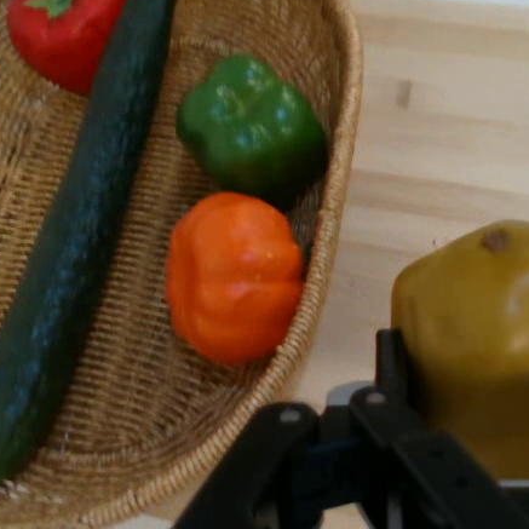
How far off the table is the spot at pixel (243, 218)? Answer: Relative to the table, the height of the spot at pixel (243, 218) is 7.9 cm.
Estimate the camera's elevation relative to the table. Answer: The lens's height over the table is 36.9 cm.
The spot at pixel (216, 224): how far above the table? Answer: The spot at pixel (216, 224) is 8.1 cm above the table.
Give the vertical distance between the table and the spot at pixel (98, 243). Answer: Measured up from the table, the spot at pixel (98, 243) is at 4.3 cm.
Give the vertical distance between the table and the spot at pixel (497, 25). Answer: Measured up from the table, the spot at pixel (497, 25) is at 0.0 cm.
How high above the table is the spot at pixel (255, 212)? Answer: The spot at pixel (255, 212) is 7.7 cm above the table.
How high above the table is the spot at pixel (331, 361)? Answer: Measured up from the table, the spot at pixel (331, 361) is at 0.0 cm.
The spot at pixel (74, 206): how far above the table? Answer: The spot at pixel (74, 206) is 5.3 cm above the table.
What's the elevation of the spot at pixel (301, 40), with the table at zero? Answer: Measured up from the table, the spot at pixel (301, 40) is at 2.6 cm.
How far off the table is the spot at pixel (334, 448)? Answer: The spot at pixel (334, 448) is 23.8 cm above the table.
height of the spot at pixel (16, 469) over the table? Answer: The spot at pixel (16, 469) is 3.3 cm above the table.
